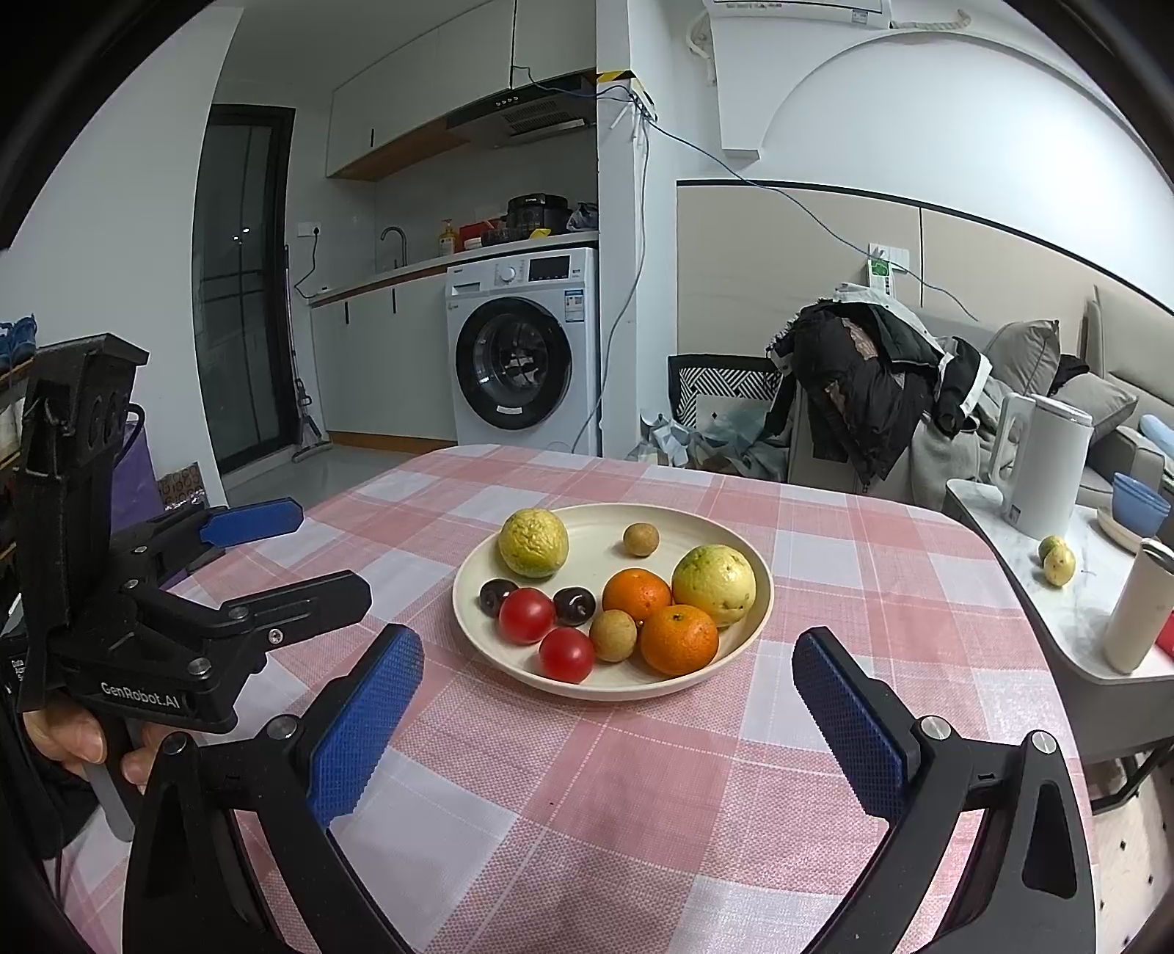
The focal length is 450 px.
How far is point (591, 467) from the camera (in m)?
0.533
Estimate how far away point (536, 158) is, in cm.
171.3
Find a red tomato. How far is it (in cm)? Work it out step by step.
Pixel: (569, 654)
Edge pixels: (539, 648), (593, 659)
Size in the image = √((593 - 539)² + (659 - 648)²) = 55 px
True size ≈ 2.8 cm
Distance = focal length × true size / size in the image = 450 × 2.8 / 55 = 22.9 cm
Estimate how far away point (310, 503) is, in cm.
165.0
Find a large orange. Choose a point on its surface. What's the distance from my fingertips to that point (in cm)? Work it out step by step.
Where the fingertips would meet: at (610, 630), depth ≈ 12.9 cm
Large orange: at (679, 637), depth ≈ 21.7 cm
Ahead = object depth - fingertip depth = 21.7 - 12.9 = 8.8 cm
Right of the fingertips ≈ 3.5 cm
Down from the fingertips ≈ 2.9 cm
Straight-line distance = √(ahead² + right² + down²) = √(8.8² + 3.5² + 2.9²) = 9.9 cm
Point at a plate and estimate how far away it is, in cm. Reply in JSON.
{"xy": [596, 528], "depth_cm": 36.3}
